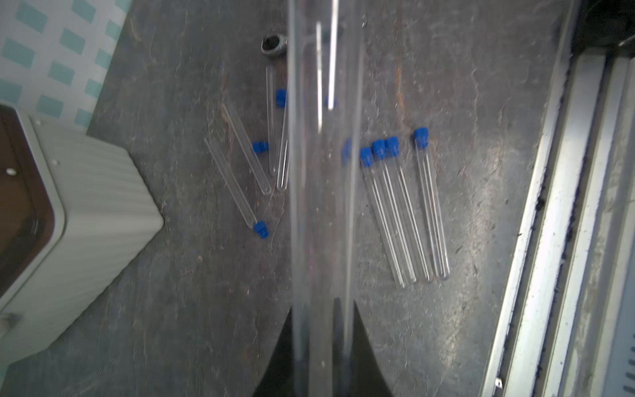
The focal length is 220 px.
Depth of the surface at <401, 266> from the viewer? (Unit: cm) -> The camera is 25.5 cm from the surface at <401, 266>.
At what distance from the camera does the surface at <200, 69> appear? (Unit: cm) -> 37.0 cm from the camera.
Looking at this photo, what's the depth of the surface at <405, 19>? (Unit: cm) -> It's 29.0 cm away.
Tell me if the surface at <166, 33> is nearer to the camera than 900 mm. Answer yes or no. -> Yes.
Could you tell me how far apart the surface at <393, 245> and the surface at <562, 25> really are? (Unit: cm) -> The distance is about 29.3 cm.
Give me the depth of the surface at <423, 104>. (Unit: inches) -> It's about 10.7 in away.
